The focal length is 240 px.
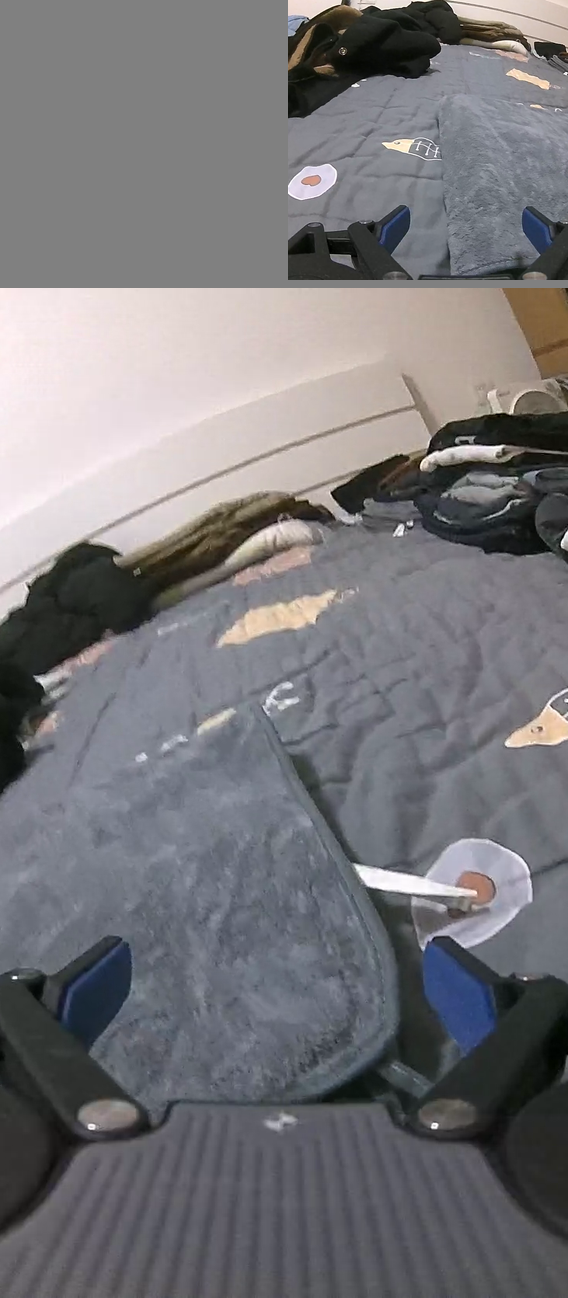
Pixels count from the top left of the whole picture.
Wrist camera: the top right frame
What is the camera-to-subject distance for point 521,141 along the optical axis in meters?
0.30

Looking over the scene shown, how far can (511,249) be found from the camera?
168mm

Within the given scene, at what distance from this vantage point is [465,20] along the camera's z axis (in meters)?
1.42

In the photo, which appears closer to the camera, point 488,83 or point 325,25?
point 325,25

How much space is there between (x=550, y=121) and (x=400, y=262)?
0.34 m

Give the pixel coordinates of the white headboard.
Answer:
[491, 6]

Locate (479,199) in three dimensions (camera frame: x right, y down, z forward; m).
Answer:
(0.047, 0.056, 0.214)

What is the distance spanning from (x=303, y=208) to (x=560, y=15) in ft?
6.92

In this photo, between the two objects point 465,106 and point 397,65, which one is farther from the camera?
point 397,65

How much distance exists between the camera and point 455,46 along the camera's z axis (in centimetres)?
132.4

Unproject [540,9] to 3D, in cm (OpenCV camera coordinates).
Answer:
(86.5, -108.6, 155.6)

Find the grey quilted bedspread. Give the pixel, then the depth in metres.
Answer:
(331,119), 0.410 metres

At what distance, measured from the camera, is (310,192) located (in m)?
0.25

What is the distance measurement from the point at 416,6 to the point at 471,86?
3.846 feet

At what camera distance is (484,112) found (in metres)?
0.36

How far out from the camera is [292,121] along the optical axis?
39.5 centimetres

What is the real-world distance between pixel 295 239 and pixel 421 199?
19.2cm

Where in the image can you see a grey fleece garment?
(522,165)

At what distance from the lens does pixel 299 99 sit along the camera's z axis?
41.0 centimetres

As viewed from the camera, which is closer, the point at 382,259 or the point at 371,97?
the point at 382,259
